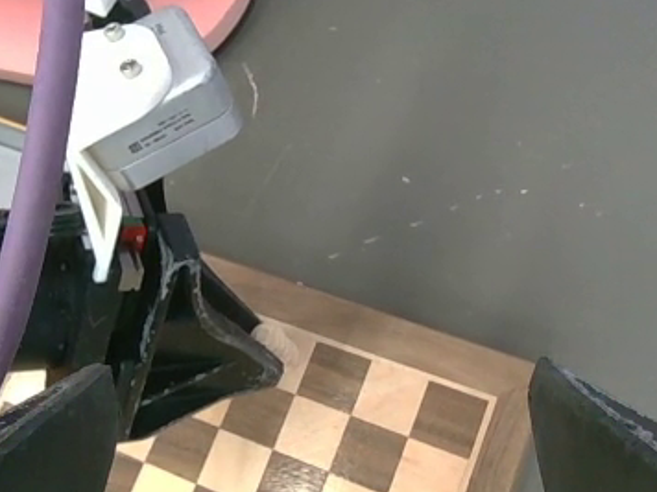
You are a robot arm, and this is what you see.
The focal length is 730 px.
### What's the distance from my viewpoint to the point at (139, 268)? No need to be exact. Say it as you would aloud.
two hundred twenty-six millimetres

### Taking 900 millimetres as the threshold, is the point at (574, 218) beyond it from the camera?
no

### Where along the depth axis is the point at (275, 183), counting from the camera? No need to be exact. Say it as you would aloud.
four hundred forty-two millimetres

